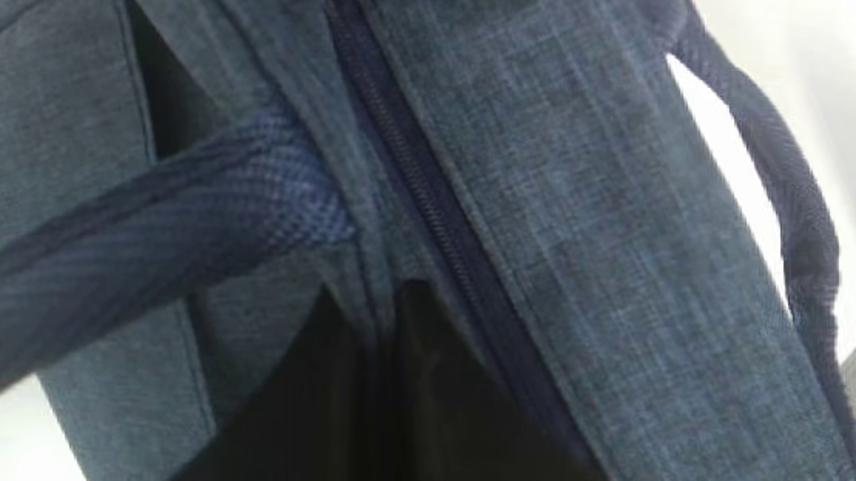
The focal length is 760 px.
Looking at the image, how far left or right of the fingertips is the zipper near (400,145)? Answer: 0.3 cm to the right, approximately.
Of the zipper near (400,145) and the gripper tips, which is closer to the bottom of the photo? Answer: The gripper tips are nearer the bottom of the photo than the zipper near (400,145).
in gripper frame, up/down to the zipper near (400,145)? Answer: Roughly 3.1 cm up.
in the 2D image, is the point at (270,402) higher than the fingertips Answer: No.
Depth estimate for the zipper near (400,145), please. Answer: 11.4 cm from the camera.
